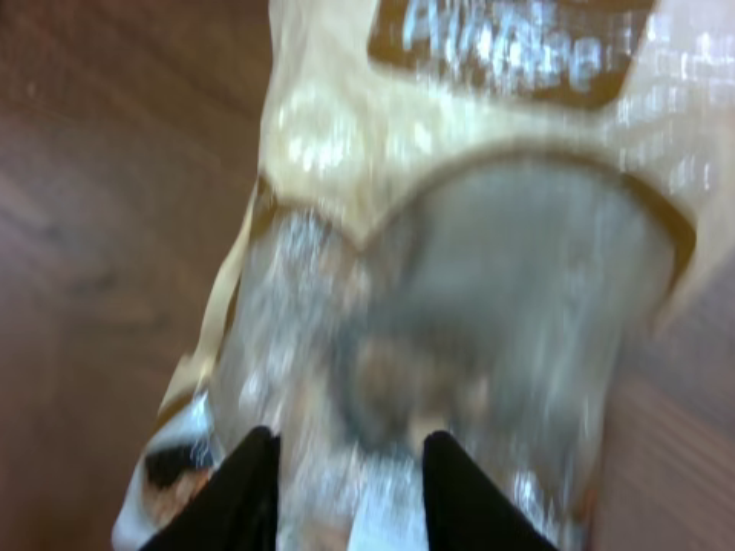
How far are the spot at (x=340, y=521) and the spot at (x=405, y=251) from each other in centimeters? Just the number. 7.7
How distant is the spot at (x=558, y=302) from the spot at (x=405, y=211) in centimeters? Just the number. 4.7
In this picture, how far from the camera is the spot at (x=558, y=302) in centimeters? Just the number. 12.7
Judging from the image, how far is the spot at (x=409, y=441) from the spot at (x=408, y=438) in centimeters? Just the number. 0.1
